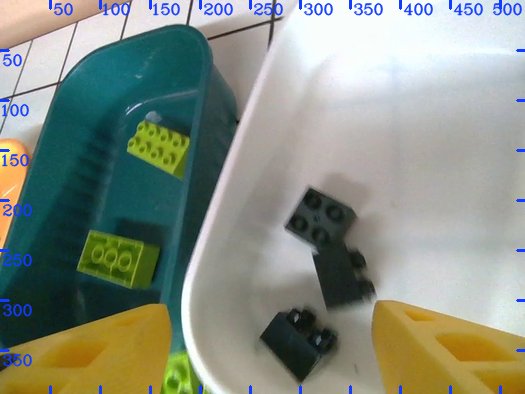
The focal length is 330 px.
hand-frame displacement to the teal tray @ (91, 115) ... left by 16.2 centimetres, up by 1.0 centimetres, forward by 23.5 centimetres
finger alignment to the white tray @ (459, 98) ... right by 12.0 centimetres, up by 4.0 centimetres
